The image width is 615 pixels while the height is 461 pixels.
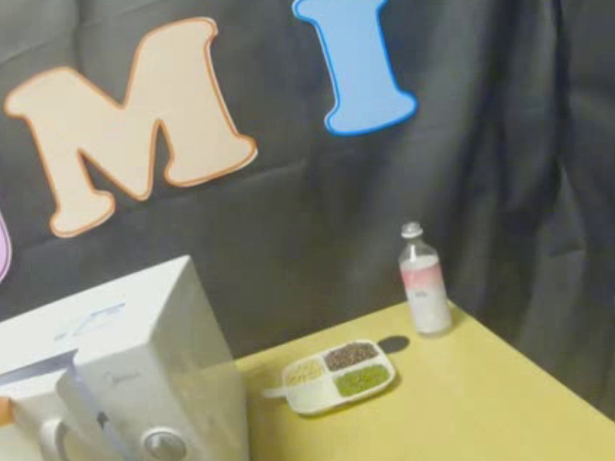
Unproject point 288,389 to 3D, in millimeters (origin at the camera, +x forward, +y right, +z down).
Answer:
(645, -32, 258)

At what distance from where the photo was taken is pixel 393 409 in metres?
0.532

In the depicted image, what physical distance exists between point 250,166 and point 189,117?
0.139 metres

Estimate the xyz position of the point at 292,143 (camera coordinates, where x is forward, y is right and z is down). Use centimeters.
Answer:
(76.7, -2.7, -16.5)

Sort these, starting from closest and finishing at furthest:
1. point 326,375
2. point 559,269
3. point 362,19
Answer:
point 326,375 → point 362,19 → point 559,269

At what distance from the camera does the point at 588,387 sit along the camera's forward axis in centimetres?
87.2

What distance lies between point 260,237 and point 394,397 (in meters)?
0.377

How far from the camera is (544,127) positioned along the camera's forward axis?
0.821 metres

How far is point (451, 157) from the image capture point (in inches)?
31.45

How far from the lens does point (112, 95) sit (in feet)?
2.257

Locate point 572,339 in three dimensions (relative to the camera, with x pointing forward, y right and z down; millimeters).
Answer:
(873, 573, 255)

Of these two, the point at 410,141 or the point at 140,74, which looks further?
the point at 410,141

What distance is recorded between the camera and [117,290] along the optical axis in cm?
56.0

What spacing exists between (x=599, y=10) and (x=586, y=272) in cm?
62.6

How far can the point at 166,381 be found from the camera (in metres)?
0.369

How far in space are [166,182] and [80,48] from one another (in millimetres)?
321

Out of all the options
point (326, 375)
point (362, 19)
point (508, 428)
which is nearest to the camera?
point (508, 428)

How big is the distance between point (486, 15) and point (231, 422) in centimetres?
86.6

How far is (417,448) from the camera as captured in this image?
44.3cm

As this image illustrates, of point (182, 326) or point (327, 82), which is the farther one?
point (327, 82)

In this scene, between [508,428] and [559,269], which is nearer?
[508,428]

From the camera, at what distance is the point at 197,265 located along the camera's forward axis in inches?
30.54

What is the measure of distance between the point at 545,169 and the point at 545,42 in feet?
0.990
